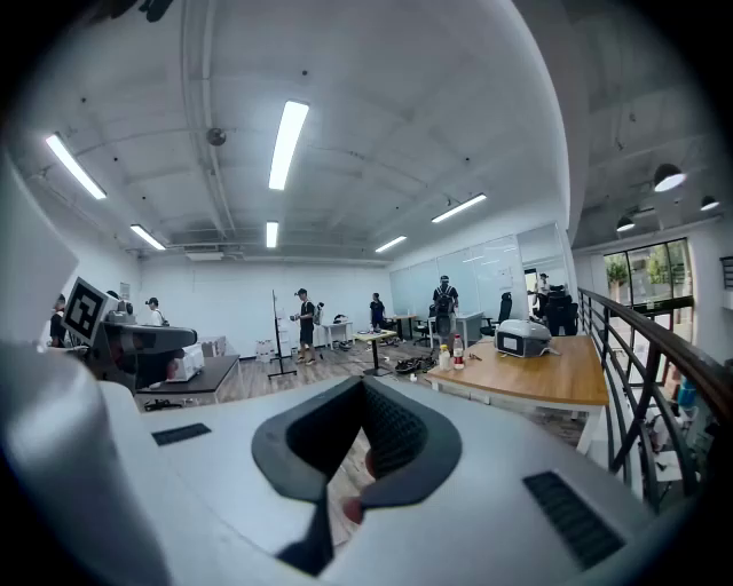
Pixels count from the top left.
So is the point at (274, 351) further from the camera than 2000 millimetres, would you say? Yes.
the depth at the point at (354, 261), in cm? 568.7 centimetres.
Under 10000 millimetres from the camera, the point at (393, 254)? Yes.
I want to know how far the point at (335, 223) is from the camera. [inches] 181.5 inches.
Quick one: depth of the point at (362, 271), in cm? 629.7 centimetres.
